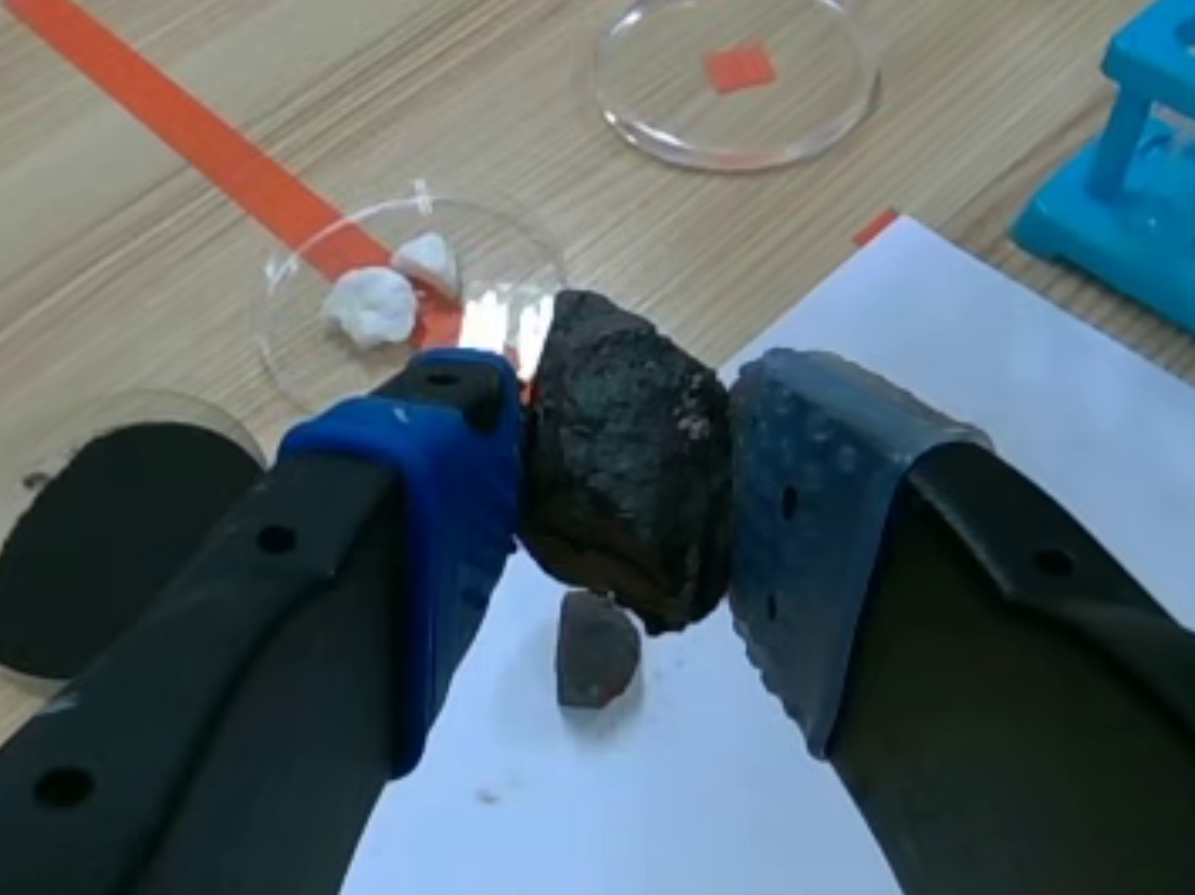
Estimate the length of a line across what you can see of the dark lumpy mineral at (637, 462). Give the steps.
Physical size ~ 2.3 cm
Edges: (528, 457), (730, 468)
Size in pixels = sqrt((730 - 528)**2 + (468 - 457)**2) = 202 px
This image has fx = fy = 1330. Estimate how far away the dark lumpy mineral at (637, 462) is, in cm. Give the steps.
Depth = focal length * physical size / size in pixels = 1330 * 2.3 / 202 = 15.1 cm
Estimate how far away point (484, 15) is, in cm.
47.1
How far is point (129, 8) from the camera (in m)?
0.498
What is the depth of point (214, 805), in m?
0.082
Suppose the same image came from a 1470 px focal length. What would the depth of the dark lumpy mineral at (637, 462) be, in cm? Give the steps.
Depth = focal length * physical size / size in pixels = 1470 * 2.3 / 202 = 16.7 cm
